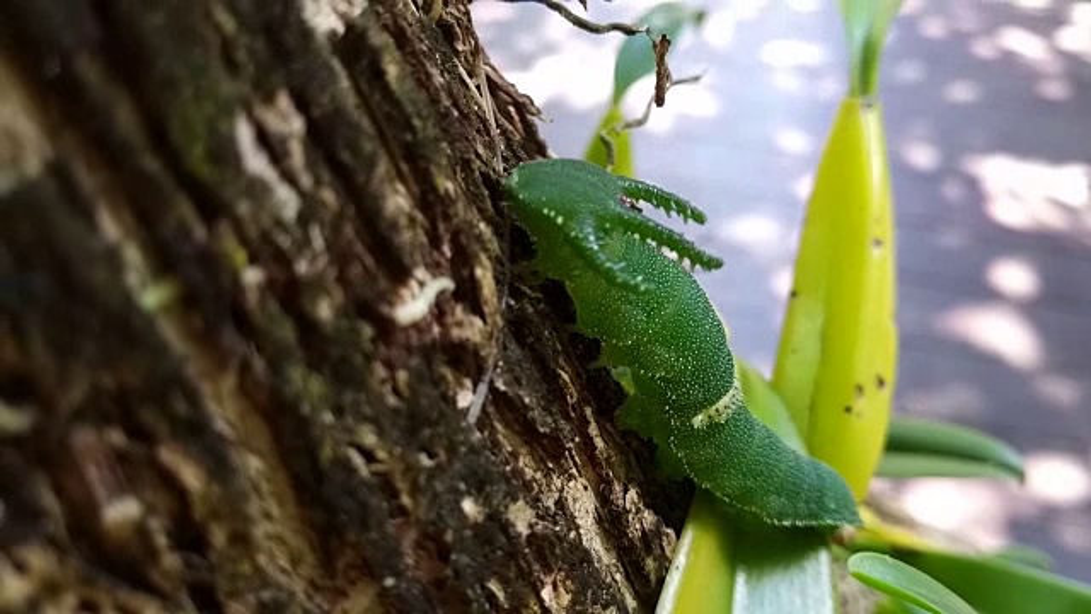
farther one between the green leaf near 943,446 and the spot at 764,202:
the spot at 764,202
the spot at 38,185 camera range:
10.7 centimetres
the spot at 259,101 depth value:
11.5 centimetres
